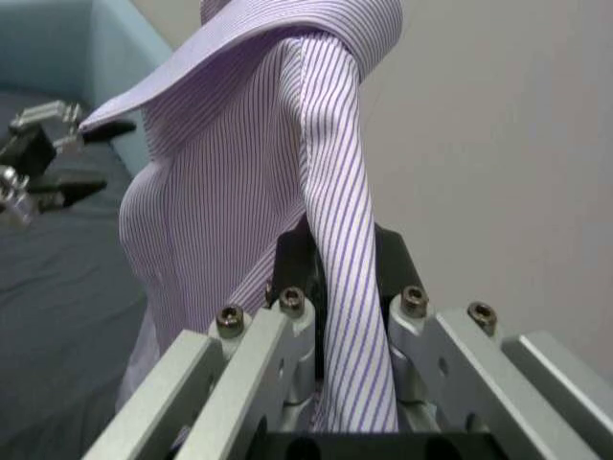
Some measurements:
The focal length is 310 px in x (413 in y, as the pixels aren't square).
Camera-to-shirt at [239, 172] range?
Approx. 16.9 cm.
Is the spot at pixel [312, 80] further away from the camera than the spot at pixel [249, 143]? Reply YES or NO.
NO.
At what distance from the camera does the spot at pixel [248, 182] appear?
Approx. 16.7 cm.
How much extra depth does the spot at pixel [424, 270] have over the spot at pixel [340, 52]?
Approx. 47.6 cm.
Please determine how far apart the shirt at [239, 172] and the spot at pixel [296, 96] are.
Approx. 5.6 cm.
